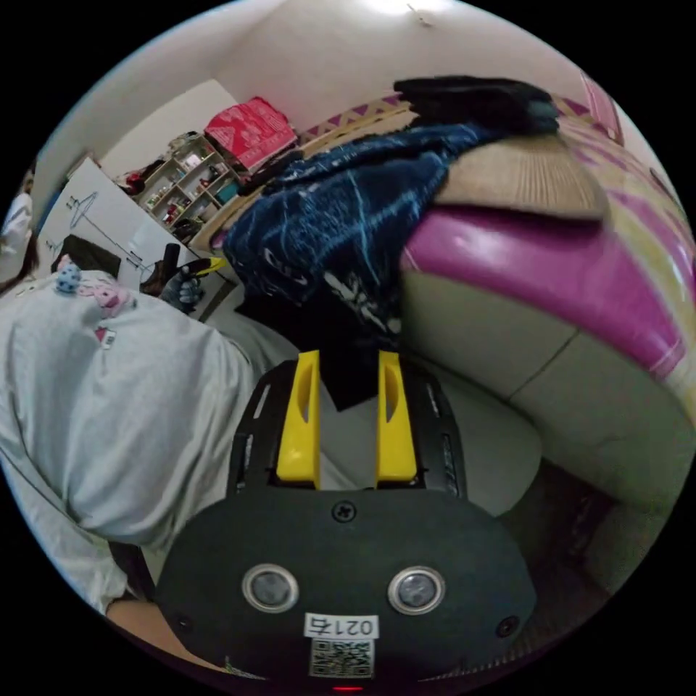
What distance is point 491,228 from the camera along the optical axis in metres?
0.117
